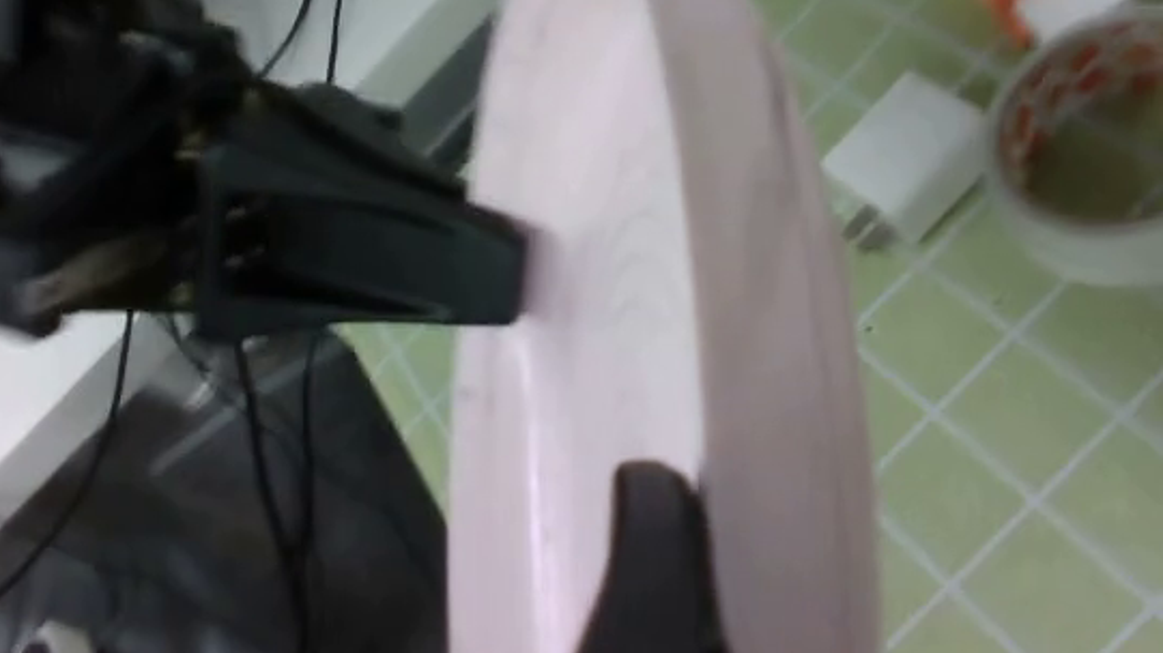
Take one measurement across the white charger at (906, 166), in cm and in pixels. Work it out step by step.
True size: about 4.7 cm
Endpoints: (859, 122), (951, 209)
Apparent size = sqrt((951 - 859)^2 + (209 - 122)^2) = 127 px
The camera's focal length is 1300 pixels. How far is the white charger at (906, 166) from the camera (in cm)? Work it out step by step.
Depth = focal length * true size / apparent size = 1300 * 4.7 / 127 = 48.1 cm
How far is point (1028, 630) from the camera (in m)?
0.402
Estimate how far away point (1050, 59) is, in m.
0.457
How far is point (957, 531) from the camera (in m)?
0.431
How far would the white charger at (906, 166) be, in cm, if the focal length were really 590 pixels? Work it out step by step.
Depth = focal length * true size / apparent size = 590 * 4.7 / 127 = 21.8 cm
